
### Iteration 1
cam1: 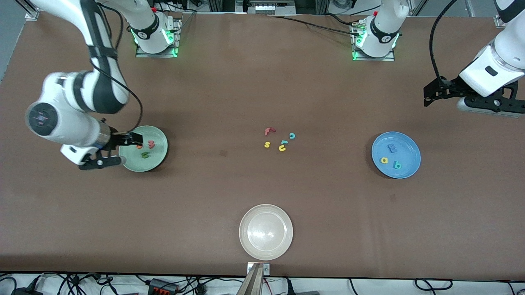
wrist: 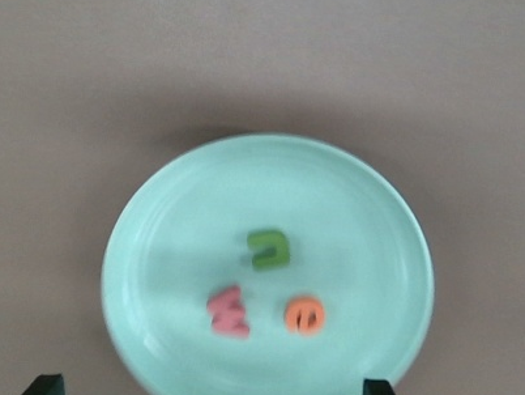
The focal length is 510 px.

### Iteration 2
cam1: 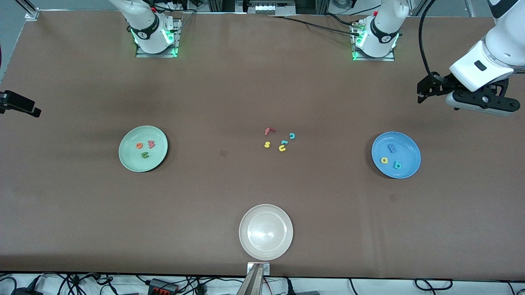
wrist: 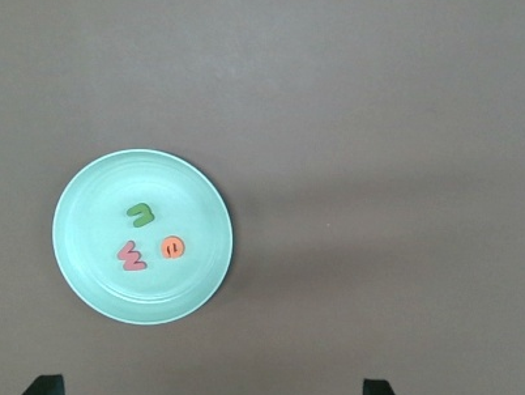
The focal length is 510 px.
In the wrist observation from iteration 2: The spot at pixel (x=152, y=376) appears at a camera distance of 0.602 metres.
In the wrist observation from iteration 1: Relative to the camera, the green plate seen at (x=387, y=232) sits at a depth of 0.308 metres.
